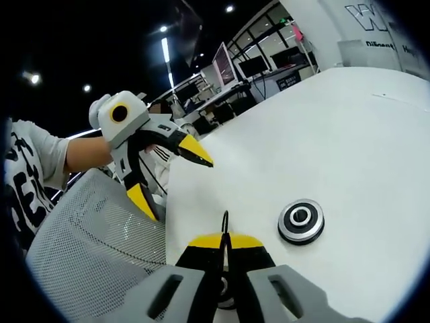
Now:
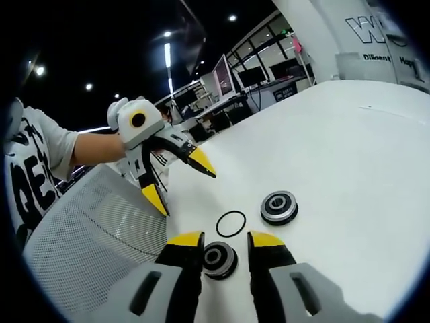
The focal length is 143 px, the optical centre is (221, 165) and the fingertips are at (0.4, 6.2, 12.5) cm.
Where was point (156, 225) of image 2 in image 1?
[155, 232]
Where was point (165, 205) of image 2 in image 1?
[153, 208]
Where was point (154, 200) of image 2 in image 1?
[139, 203]
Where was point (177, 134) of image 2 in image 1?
[166, 124]
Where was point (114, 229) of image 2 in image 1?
[111, 240]
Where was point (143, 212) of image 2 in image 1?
[140, 219]
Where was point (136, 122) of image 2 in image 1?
[118, 116]
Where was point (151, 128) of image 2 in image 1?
[136, 122]
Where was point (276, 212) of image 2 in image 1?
[299, 230]
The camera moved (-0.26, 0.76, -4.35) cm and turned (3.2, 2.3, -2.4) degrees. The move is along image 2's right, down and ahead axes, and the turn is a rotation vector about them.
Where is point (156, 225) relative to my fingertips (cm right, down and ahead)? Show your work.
Same point in image 1: (155, 232)
Lens distortion: too large to triangulate
Estimated depth ≈ 23.9 cm
Right of the camera ≈ -12.7 cm
Down from the camera ≈ 11.6 cm
From the fingertips = (right, down, depth) - fingertips = (-12.7, 11.6, 23.9) - (0.4, 6.2, 12.5) = (-13.1, 5.4, 11.4) cm
Is that point where the fingertips would close? no
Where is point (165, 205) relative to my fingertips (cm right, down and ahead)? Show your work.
Same point in image 1: (153, 208)
Lens distortion: too large to triangulate
Estimated depth ≈ 17.0 cm
Right of the camera ≈ -7.3 cm
Down from the camera ≈ 5.2 cm
From the fingertips = (right, down, depth) - fingertips = (-7.3, 5.2, 17.0) - (0.4, 6.2, 12.5) = (-7.7, -1.0, 4.5) cm
Is that point where the fingertips would close? no
